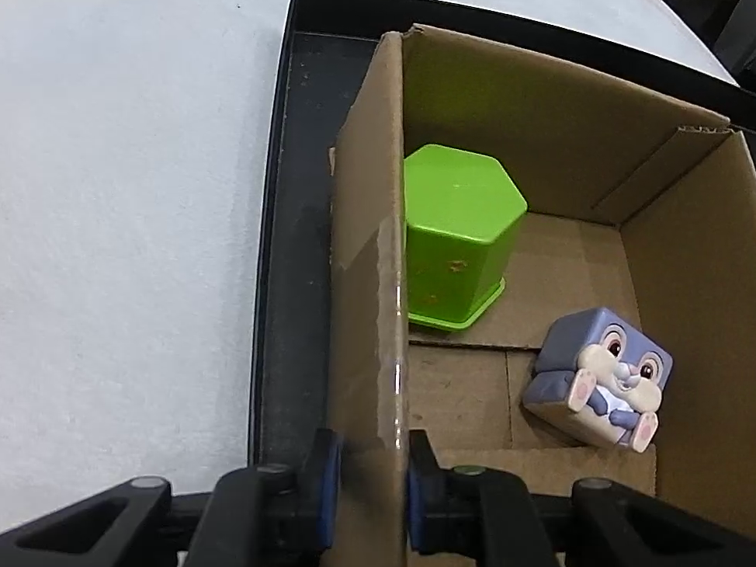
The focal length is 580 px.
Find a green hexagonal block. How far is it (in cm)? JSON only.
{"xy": [462, 203], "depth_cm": 19.9}
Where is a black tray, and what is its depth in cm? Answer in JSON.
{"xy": [332, 31], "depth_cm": 29.9}
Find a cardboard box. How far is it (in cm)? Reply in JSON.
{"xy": [647, 220], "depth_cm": 26.4}
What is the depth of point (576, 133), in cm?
21.3
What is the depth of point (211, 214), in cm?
25.6
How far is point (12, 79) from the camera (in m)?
0.26
